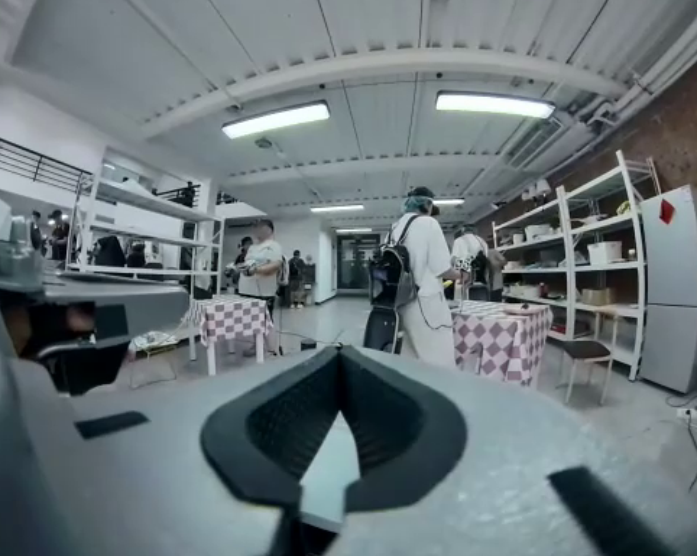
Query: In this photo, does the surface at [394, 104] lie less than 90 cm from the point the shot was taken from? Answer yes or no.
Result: no
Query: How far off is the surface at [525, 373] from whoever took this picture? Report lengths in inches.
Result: approx. 39.4 in
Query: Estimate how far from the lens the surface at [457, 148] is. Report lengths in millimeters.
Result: approx. 2825 mm
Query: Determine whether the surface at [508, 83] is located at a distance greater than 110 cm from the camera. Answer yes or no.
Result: yes
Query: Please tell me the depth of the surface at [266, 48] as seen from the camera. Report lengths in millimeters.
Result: approx. 1153 mm
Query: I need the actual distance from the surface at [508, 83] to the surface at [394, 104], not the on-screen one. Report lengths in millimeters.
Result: approx. 1279 mm
